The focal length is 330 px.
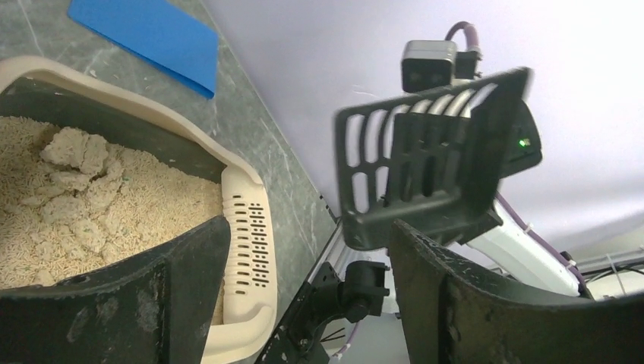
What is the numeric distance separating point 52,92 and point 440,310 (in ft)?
1.263

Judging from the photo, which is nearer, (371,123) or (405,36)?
(371,123)

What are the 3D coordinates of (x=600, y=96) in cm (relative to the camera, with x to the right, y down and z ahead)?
(49.8, -15.6, 57.7)

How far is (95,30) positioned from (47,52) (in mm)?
86

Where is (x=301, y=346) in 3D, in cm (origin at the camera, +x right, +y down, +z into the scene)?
(-3.2, 26.7, 53.7)

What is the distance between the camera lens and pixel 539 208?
0.690 meters

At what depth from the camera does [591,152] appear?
2.020 ft

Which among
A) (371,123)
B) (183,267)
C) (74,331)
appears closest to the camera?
(74,331)

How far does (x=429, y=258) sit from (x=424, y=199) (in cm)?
12.4

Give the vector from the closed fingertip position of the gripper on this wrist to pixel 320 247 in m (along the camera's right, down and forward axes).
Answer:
(0.006, 0.120, 0.561)

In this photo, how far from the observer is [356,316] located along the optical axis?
20.95 inches

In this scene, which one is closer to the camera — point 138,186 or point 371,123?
point 371,123

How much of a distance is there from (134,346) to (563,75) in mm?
736

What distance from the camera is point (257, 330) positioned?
382 mm

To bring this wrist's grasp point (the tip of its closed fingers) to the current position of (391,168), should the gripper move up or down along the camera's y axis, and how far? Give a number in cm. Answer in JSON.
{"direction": "up", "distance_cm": 2.7}

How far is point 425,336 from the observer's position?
9.6 centimetres

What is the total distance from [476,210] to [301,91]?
620 mm

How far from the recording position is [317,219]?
2.437 ft

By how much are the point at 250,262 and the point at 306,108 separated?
0.450m

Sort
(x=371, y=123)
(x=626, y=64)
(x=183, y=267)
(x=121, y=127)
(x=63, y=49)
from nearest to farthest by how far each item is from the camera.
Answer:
1. (x=183, y=267)
2. (x=371, y=123)
3. (x=121, y=127)
4. (x=63, y=49)
5. (x=626, y=64)

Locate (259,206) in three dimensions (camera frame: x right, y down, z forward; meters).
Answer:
(-0.090, 0.033, 0.479)

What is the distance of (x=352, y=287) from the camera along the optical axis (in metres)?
0.529

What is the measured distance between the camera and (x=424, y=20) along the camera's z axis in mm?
625

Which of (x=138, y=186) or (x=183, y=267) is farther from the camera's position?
(x=138, y=186)

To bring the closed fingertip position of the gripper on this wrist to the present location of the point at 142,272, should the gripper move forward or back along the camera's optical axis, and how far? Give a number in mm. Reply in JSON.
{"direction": "back", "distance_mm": 67}

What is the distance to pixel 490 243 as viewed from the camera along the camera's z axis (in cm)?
40.9

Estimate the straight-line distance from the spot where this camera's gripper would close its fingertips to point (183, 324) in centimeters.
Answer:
6.7
